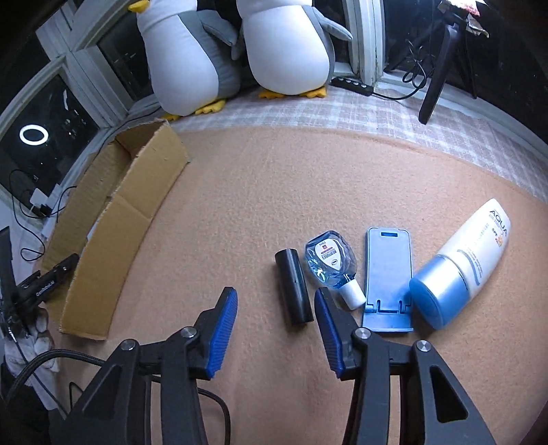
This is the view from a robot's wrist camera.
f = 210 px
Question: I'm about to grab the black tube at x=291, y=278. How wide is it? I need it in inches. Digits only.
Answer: 0.6

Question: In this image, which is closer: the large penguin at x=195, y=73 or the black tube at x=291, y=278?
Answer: black tube

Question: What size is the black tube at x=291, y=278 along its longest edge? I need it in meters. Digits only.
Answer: 0.051

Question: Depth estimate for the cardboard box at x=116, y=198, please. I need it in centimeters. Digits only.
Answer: 15.3

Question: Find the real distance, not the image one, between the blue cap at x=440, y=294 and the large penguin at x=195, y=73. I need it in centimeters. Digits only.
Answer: 38.5

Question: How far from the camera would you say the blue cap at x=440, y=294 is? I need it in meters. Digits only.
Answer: 0.093

